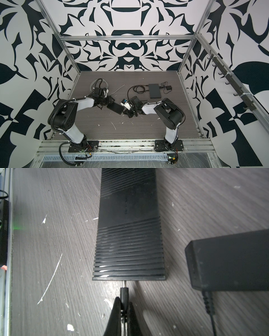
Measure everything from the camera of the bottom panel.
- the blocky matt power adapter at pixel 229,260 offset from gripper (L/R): right by 2.7 in
